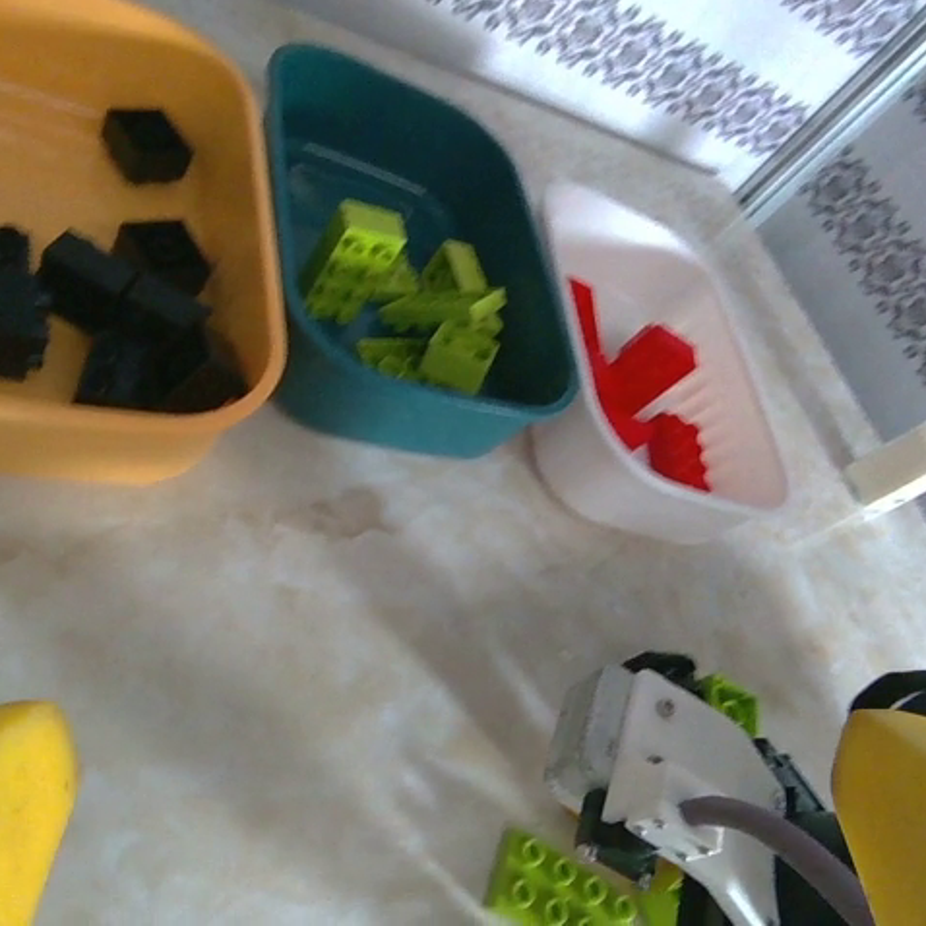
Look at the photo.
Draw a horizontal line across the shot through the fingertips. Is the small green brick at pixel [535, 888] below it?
yes
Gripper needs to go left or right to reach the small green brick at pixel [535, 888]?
right
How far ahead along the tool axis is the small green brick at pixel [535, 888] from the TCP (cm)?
about 13 centimetres
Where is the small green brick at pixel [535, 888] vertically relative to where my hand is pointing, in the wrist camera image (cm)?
down 21 centimetres
